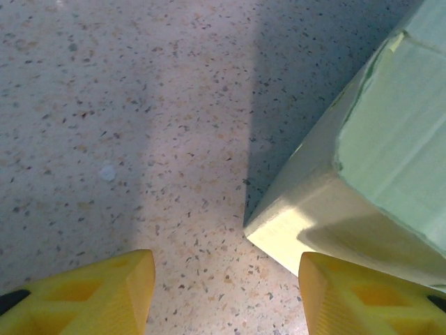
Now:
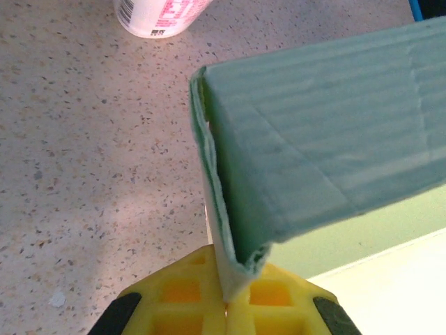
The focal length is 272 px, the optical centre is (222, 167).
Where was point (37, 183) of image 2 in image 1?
[74, 55]
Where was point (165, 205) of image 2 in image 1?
[216, 81]
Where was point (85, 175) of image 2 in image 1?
[122, 48]
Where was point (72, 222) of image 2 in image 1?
[114, 94]
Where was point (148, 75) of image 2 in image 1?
out of view
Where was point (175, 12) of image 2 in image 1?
out of view
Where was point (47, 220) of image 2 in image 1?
[87, 91]
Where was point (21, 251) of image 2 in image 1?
[64, 121]
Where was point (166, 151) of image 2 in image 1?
[209, 26]
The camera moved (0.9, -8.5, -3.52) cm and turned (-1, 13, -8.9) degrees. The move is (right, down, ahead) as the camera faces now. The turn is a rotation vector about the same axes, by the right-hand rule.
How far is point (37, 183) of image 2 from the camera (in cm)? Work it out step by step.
Match in image 1: (74, 55)
Lens distortion: small
Corrected for the turn = (74, 55) rotated by (1, -13, 8.9) degrees = (4, 0)
Shift in y = 0 − 183 = -183 px
Pixels from centre = 0 − 167 = -167 px
Depth = (focal length × move down − pixels from centre × move ahead) ÷ shift = (272 × (-8.5) − (-167) × (-3.52)) ÷ (-183) = (-2312 − 587.84) ÷ (-183) = -2899.84 ÷ (-183) = 15.8 cm
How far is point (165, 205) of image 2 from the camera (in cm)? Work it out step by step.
Match in image 1: (216, 81)
Lens distortion: small
Corrected for the turn = (216, 81) rotated by (1, -13, 8.9) degrees = (167, 69)
Shift in y = 69 − 205 = -136 px
Pixels from centre = 69 − 167 = -98 px
Depth = (focal length × move down − pixels from centre × move ahead) ÷ shift = (272 × (-8.5) − (-98) × (-3.52)) ÷ (-136) = (-2312 − 344.96) ÷ (-136) = -2656.96 ÷ (-136) = 19.5 cm
